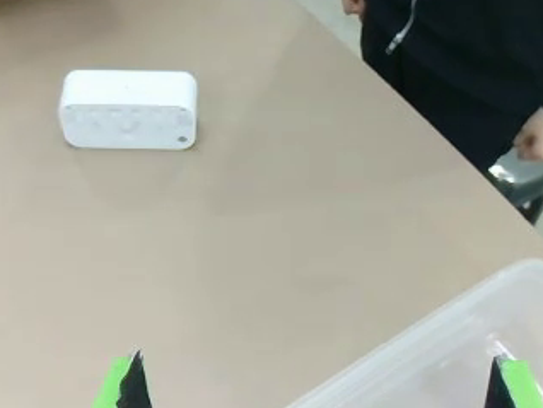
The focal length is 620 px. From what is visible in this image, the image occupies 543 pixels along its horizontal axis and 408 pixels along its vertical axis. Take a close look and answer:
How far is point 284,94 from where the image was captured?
704mm

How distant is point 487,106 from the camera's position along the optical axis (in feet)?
2.650

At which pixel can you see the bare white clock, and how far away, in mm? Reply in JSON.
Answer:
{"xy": [130, 108], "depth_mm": 579}

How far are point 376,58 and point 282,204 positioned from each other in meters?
0.403

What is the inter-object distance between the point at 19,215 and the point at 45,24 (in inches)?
11.67

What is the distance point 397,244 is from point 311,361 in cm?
15.1

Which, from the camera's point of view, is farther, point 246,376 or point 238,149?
point 238,149

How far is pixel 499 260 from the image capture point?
599 millimetres

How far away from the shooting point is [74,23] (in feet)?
2.443

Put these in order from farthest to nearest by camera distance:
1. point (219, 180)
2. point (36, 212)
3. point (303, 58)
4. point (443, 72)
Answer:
point (443, 72)
point (303, 58)
point (219, 180)
point (36, 212)

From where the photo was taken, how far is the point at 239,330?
52.9cm

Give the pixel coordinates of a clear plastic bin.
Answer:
(538, 284)

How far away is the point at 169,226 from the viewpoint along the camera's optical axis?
1.912 ft

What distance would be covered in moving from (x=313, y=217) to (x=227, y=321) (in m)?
0.140

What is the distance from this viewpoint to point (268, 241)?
58.6cm

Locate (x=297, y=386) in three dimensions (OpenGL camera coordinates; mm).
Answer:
(22, -153, -504)

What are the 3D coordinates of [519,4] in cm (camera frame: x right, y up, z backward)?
(30.0, 24.1, -68.2)

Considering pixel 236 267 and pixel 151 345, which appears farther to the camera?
pixel 236 267

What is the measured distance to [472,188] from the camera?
0.652 metres
